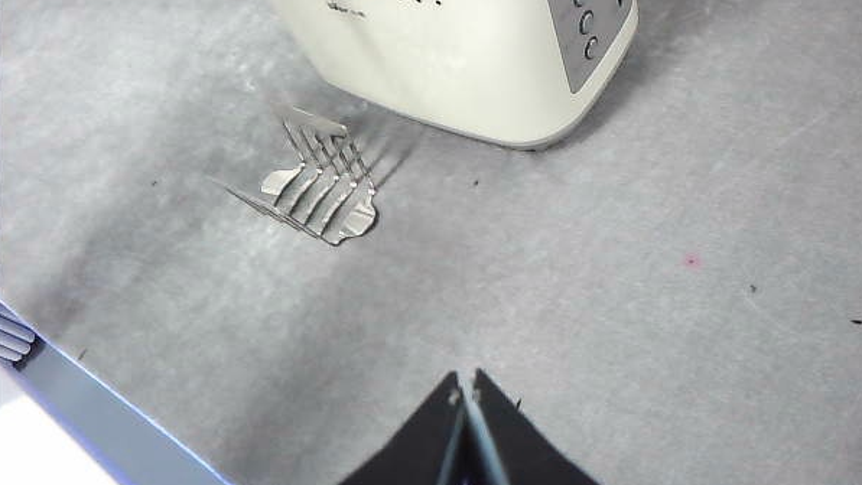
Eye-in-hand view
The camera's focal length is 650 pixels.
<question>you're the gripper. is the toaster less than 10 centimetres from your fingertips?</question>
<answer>No</answer>
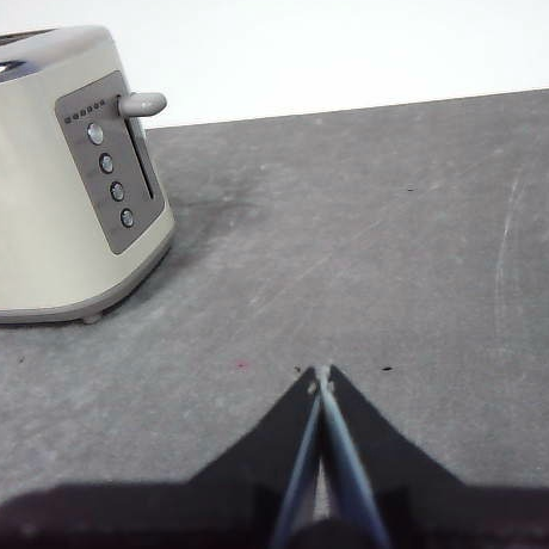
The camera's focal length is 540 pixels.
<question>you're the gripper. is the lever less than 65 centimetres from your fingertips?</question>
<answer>Yes</answer>
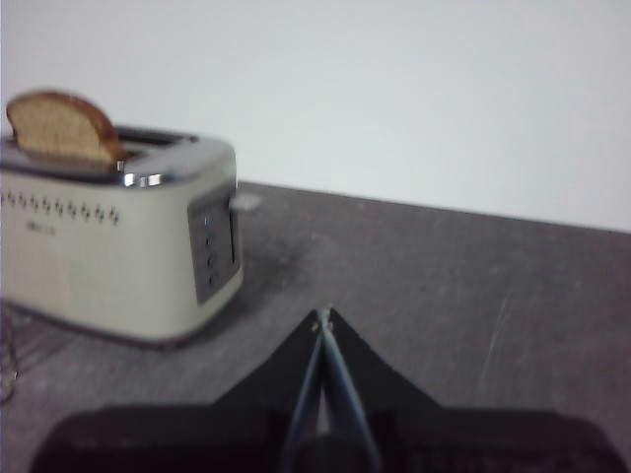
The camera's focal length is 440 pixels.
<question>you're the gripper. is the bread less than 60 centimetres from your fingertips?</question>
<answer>Yes</answer>
